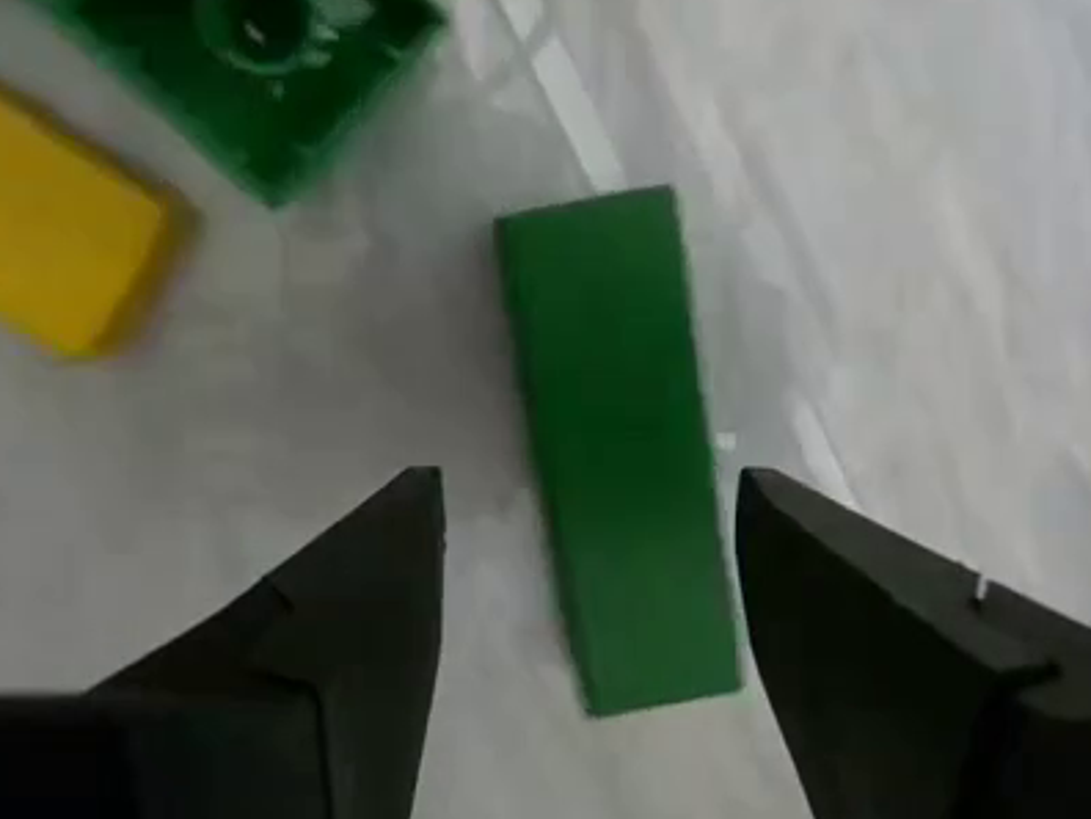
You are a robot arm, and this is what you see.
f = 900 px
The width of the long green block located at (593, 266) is 0.9 in.
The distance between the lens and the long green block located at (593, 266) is 4.7 in.
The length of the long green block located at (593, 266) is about 2.9 in.
